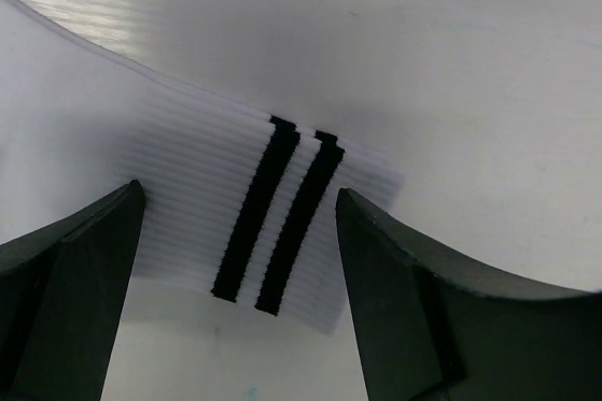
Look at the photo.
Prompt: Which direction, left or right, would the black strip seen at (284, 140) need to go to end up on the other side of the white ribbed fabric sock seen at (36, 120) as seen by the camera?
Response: Left

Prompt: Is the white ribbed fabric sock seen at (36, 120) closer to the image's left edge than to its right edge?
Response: Yes

